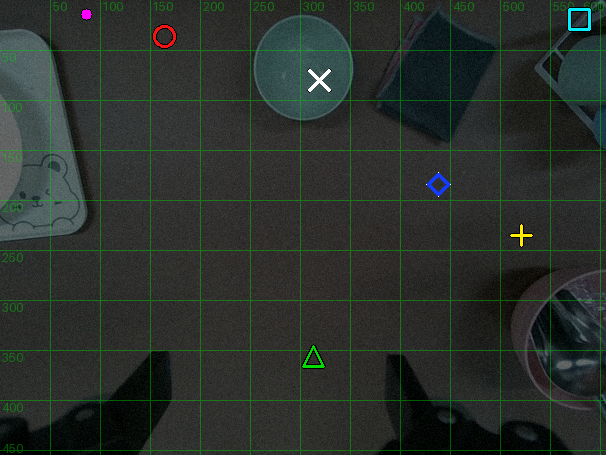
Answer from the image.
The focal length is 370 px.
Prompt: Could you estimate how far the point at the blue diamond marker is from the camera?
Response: 0.523 meters.

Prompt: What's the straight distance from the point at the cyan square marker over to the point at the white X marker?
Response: 0.351 meters.

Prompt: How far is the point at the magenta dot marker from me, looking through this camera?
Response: 0.471 meters.

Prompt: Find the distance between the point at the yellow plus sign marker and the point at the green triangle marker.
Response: 0.362 meters.

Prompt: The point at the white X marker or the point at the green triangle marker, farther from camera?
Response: The point at the green triangle marker.

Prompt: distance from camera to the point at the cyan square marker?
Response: 0.480 meters.

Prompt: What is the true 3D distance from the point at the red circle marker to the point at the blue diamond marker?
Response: 0.424 meters.

